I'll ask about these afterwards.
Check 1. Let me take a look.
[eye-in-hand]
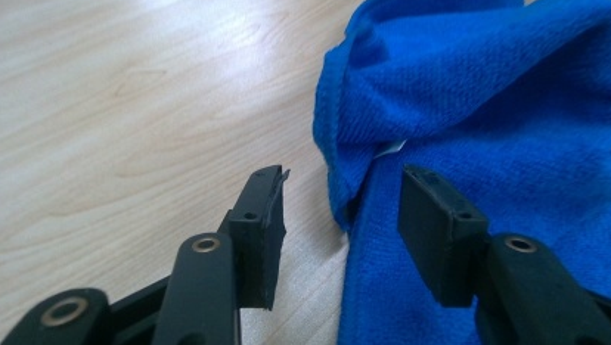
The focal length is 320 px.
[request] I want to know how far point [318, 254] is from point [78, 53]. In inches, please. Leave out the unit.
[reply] 8
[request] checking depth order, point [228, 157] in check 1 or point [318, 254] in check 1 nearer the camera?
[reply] point [318, 254] in check 1
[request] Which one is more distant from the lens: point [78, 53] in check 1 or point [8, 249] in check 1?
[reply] point [78, 53] in check 1
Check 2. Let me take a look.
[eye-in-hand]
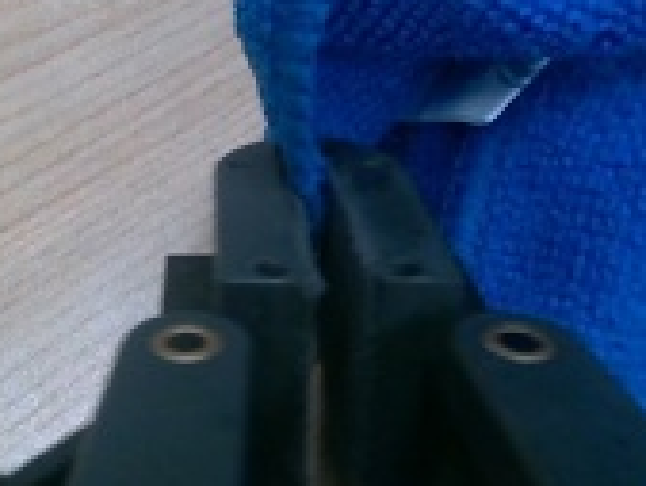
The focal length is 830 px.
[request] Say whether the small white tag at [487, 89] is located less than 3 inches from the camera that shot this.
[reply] No
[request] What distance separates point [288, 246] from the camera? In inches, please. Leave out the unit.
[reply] 3
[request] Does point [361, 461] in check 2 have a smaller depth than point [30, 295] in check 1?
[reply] Yes
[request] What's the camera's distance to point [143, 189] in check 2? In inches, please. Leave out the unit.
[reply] 5
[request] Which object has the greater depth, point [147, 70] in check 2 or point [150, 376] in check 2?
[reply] point [147, 70] in check 2
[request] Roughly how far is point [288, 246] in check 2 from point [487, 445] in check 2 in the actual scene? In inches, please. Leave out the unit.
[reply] 1
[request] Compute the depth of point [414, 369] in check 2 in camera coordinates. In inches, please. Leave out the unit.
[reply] 3
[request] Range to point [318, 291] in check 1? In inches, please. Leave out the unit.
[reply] 5
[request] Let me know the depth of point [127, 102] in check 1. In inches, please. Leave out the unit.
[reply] 7
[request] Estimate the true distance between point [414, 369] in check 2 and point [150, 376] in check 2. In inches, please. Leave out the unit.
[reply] 1
